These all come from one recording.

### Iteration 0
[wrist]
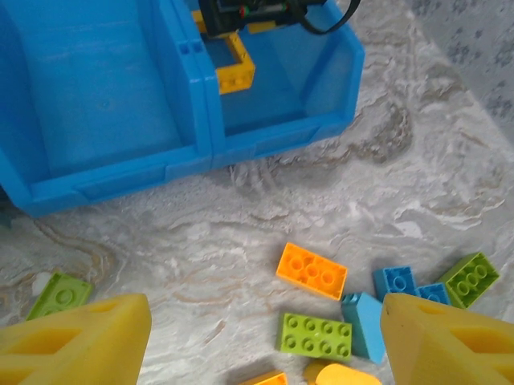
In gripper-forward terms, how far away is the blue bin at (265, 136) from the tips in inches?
The blue bin at (265, 136): 9 inches.
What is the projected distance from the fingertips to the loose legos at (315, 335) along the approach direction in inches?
The loose legos at (315, 335) is 5 inches ahead.

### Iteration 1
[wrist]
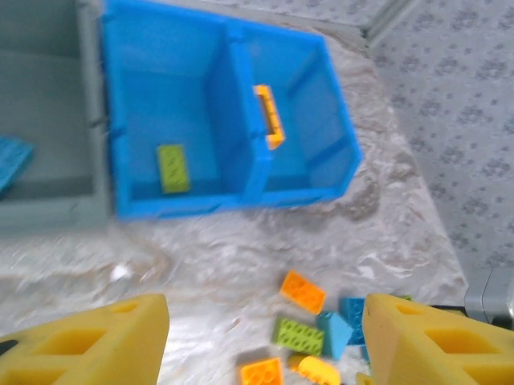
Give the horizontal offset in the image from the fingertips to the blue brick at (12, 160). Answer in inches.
Around 10 inches to the left.

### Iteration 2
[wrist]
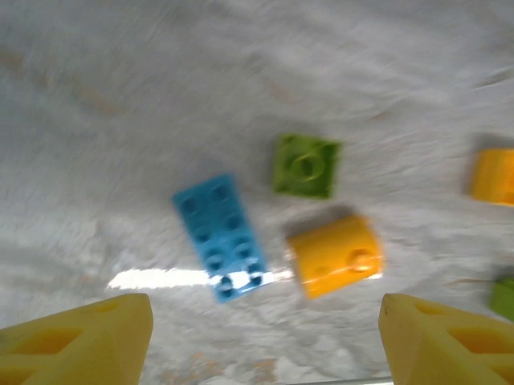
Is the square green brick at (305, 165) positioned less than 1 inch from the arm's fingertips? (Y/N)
N
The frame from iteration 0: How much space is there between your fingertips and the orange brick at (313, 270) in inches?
8 inches in a straight line.
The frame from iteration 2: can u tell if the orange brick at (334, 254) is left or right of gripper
I'm going with right.
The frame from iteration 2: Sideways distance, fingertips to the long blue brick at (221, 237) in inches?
About 1 inch to the left, I think.
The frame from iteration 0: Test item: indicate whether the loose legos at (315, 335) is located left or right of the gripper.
Right, judging by the image.
